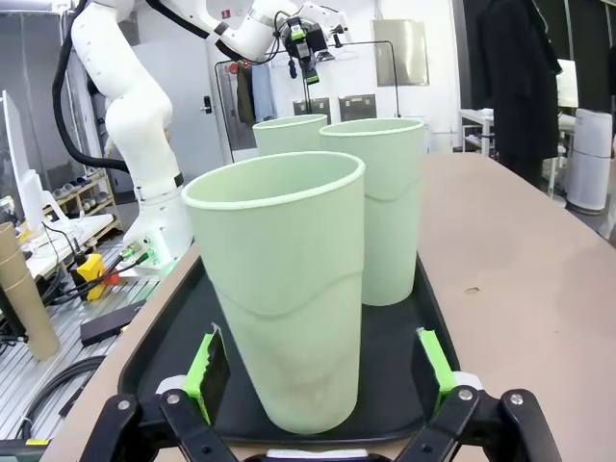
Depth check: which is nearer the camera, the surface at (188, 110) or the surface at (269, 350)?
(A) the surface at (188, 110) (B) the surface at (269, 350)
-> B
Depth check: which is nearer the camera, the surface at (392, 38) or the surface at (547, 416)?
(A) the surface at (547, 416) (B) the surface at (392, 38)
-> A
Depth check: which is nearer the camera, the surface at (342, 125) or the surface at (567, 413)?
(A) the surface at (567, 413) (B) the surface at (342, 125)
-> A
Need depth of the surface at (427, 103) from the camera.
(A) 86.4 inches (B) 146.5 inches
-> B
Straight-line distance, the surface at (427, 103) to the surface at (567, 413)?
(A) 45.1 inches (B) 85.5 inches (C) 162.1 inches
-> C
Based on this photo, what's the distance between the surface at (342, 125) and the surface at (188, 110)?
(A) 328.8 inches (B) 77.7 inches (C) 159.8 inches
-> C
